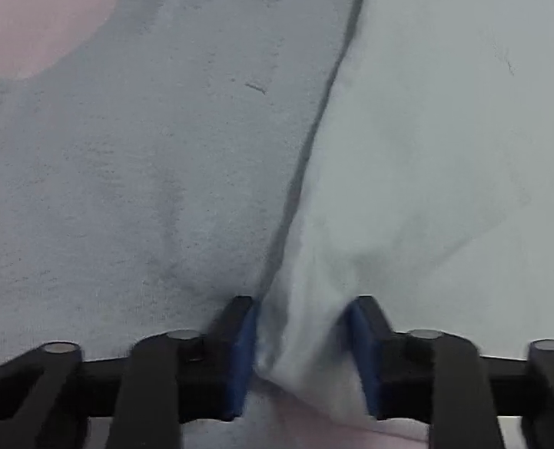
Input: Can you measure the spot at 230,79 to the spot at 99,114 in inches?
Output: 1.7 inches
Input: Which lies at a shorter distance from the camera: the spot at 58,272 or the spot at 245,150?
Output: The spot at 58,272
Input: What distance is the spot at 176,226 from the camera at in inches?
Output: 6.2 inches
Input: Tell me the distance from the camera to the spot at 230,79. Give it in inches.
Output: 6.9 inches
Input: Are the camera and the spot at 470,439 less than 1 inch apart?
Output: No
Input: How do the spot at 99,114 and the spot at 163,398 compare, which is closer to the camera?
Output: The spot at 163,398
